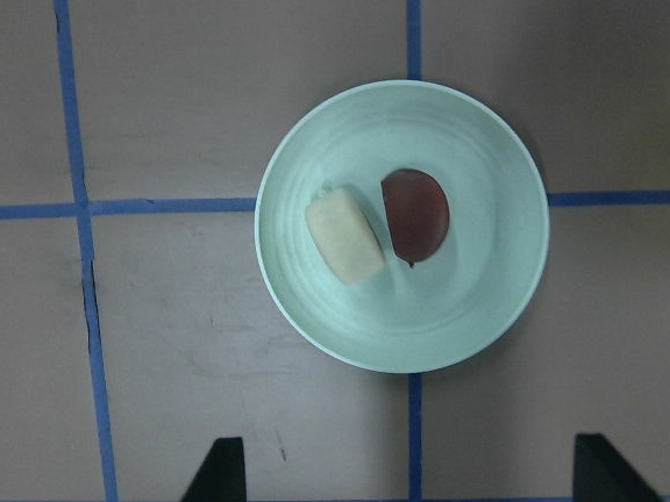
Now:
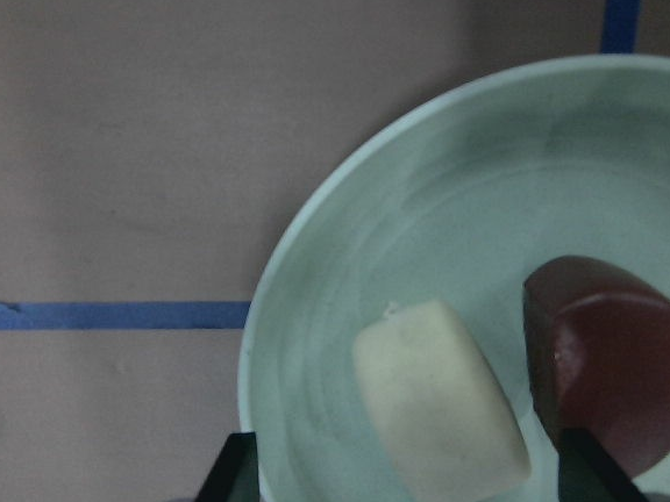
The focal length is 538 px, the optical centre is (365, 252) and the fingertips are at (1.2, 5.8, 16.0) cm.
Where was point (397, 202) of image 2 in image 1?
[324, 147]
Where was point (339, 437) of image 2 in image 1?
[300, 264]
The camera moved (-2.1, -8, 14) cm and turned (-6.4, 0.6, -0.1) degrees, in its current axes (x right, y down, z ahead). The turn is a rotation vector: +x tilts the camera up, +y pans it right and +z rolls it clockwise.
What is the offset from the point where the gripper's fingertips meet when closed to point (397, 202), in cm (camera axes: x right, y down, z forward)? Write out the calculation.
Same point in image 1: (324, 147)
Lens distortion: small
Corrected for the turn = (324, 147) rotated by (6.4, -0.6, 0.1) degrees = (317, 83)
Parallax in y = 83 - 202 = -119 px
Pixels from centre = 83 - 252 = -169 px
Depth = (focal length * move down - pixels from centre * move ahead) / parallax = (538 * (-8) - (-169) * 14) / (-119) = (-4304 - (-2366)) / (-119) = -1938 / (-119) = 16.3 cm
Right of the camera = (x - centre x) * depth / focal length = (397 - 365) * 16.3 / 538 = 1.0 cm
Down from the camera = (y - centre y) * depth / focal length = (202 - 252) * 16.3 / 538 = -1.5 cm
Offset = (right, down, depth) - fingertips = (1.0, -1.5, 16.3) - (1.2, 5.8, 16.0) = (-0.2, -7.3, 0.3) cm
Between the fingers? no
